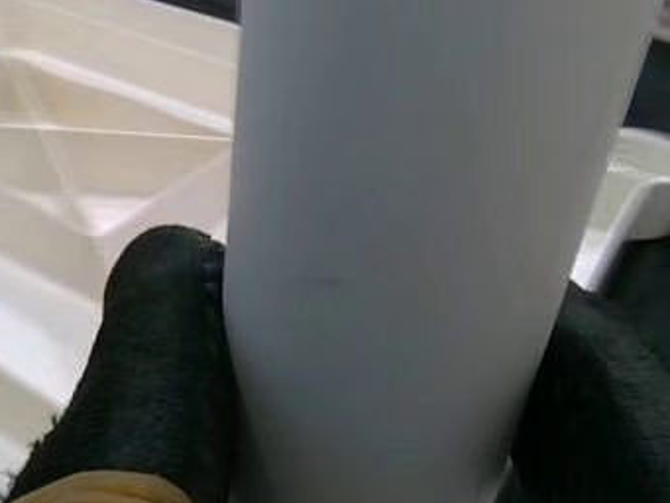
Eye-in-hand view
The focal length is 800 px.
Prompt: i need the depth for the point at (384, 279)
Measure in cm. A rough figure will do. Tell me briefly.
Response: Somewhere near 7 cm.

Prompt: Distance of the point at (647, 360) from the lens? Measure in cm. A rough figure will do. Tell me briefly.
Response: 7 cm or so.

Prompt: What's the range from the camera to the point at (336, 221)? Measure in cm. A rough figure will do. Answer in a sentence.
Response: It's 6 cm away.

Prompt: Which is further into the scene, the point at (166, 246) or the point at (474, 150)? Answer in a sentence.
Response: The point at (166, 246) is the farther one.

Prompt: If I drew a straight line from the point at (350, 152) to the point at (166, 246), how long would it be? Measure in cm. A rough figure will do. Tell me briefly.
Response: About 3 cm, straight-line.

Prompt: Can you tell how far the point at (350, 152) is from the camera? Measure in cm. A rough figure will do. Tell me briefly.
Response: Estimated at 6 cm.

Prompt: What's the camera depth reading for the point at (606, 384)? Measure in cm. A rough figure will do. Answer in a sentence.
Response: It's about 7 cm away.

